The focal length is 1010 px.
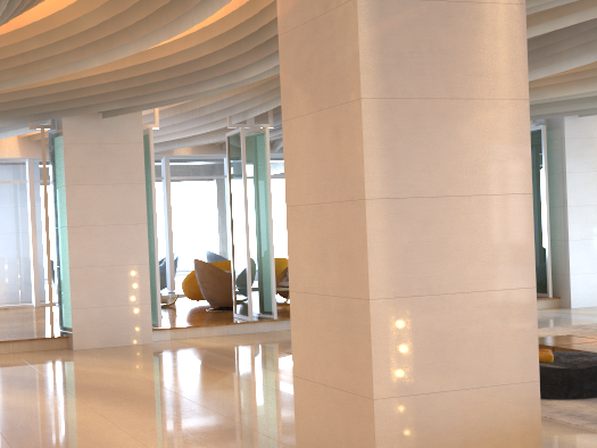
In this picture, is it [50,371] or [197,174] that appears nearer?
[50,371]

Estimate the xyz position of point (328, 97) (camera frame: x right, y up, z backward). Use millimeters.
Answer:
(192, 838, -6726)

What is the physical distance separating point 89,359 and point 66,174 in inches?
117

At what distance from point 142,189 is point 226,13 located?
225 inches

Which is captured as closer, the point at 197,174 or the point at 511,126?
the point at 511,126

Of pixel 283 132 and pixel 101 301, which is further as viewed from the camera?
pixel 101 301

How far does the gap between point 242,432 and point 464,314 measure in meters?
2.73

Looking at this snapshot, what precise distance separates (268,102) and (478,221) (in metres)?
8.99

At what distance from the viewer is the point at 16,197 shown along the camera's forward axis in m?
22.2

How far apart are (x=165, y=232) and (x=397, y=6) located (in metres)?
17.7

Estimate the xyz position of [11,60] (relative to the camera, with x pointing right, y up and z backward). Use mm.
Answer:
(-3236, 1843, -11267)

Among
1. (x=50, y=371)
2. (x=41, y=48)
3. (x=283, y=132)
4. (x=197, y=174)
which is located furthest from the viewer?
(x=197, y=174)

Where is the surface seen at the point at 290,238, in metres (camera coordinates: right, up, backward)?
(-0.06, -0.10, -7.38)

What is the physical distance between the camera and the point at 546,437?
795 centimetres

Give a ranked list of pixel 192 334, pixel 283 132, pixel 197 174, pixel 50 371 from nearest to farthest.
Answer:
pixel 283 132
pixel 50 371
pixel 192 334
pixel 197 174

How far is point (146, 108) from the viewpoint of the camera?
47.5 feet

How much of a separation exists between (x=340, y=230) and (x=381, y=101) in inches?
34.7

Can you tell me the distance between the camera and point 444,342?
21.4 ft

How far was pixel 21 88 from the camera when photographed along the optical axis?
14.1 metres

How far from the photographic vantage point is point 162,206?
77.4 ft

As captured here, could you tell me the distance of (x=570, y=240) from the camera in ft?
61.8

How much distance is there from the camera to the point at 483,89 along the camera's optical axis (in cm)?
667

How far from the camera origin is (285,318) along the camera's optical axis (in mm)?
16799
